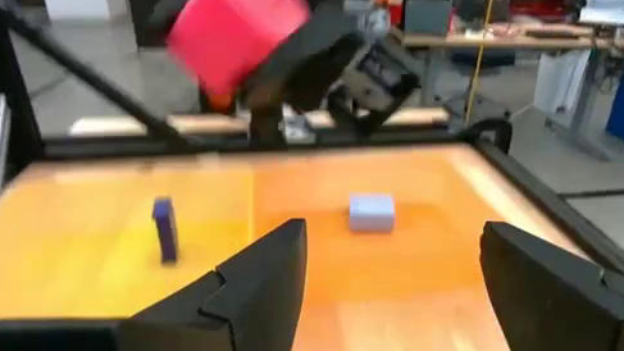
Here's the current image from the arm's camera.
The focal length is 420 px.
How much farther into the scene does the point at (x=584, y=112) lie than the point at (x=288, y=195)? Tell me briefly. Taking the point at (x=288, y=195) as the reference, the point at (x=584, y=112) is farther away by 215cm.
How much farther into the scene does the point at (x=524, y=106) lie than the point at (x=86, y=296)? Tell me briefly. Taking the point at (x=86, y=296) as the reference, the point at (x=524, y=106) is farther away by 283cm.
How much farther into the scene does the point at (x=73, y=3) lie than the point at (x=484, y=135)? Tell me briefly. Taking the point at (x=484, y=135) as the reference, the point at (x=73, y=3) is farther away by 398cm.
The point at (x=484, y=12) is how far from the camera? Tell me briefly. In this image, the depth of the point at (x=484, y=12) is roughly 247cm.
